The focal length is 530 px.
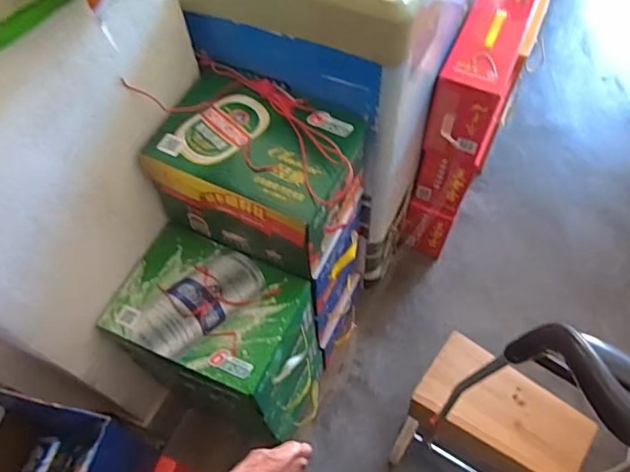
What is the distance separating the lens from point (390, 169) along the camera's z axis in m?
0.974

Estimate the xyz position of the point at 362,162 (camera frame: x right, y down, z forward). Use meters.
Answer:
(0.081, -0.122, 0.883)

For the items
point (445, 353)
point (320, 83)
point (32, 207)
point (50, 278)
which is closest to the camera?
point (32, 207)

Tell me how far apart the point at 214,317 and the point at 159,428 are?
56.3cm

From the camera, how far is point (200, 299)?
0.861 metres

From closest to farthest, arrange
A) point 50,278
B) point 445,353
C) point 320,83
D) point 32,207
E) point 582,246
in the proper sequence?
point 32,207 → point 50,278 → point 320,83 → point 445,353 → point 582,246

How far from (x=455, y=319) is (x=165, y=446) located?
78.8 cm

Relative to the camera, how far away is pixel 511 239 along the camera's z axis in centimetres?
150.8

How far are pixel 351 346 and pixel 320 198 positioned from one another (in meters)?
0.704

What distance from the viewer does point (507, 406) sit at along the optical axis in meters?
1.059

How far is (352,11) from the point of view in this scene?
700 mm

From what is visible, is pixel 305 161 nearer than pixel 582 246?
Yes

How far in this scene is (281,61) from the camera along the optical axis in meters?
0.825

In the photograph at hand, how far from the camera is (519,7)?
1.103 metres

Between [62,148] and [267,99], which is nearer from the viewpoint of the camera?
[62,148]

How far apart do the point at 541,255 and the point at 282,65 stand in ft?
3.342

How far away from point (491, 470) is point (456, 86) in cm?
80.9

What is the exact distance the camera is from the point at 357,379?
132.6cm

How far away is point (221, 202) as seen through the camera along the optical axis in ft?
2.536

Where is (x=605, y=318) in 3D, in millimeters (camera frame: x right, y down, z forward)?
(781, 221, 1348)

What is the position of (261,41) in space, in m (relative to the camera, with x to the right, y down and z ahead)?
(-0.078, -0.291, 0.818)

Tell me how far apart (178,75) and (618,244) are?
128.9 cm

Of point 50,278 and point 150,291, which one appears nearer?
point 50,278
